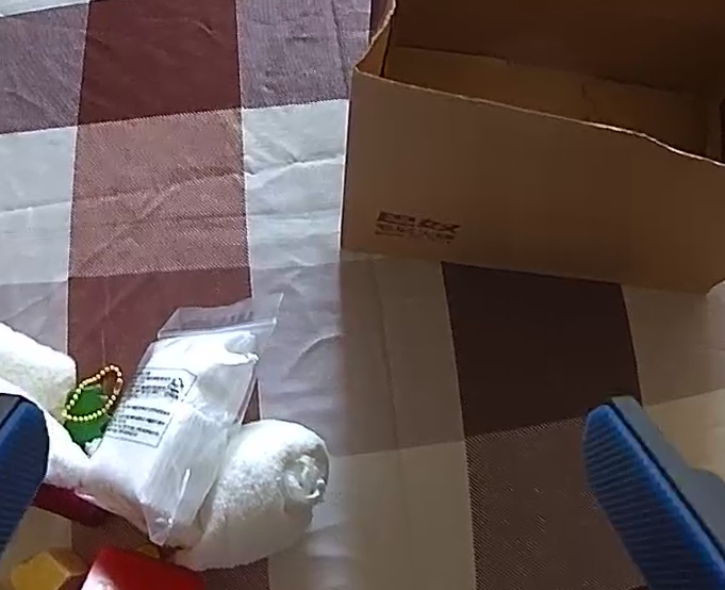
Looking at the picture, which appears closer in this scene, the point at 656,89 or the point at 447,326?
the point at 447,326

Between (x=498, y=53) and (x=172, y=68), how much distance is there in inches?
8.14

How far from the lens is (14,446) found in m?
0.103

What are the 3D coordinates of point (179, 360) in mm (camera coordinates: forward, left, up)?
(282, 81, -30)

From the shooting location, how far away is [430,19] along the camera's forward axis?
14.00 inches

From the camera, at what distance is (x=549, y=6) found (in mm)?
338

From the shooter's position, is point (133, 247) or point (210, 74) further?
point (210, 74)

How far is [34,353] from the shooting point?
0.300 meters

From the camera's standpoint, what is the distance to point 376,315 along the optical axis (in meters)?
0.347

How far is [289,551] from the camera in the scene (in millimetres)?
313

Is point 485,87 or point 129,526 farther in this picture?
point 485,87

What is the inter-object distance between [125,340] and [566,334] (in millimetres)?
240

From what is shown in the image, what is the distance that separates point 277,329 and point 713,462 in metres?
0.263

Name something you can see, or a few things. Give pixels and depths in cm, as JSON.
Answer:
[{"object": "maroon-and-white checked tablecloth", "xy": [29, 67], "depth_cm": 37.7}, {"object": "rolled white towel", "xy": [268, 488], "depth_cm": 26.9}, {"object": "open brown cardboard box", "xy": [550, 174], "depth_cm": 23.9}, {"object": "printed label", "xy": [147, 411], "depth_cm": 26.6}]

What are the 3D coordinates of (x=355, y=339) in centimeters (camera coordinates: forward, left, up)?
(34.3, 0.4, -2.3)

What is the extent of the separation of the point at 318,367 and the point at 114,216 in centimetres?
14.5

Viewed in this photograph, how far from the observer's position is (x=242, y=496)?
26.6cm

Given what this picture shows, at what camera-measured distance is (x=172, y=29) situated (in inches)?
15.29
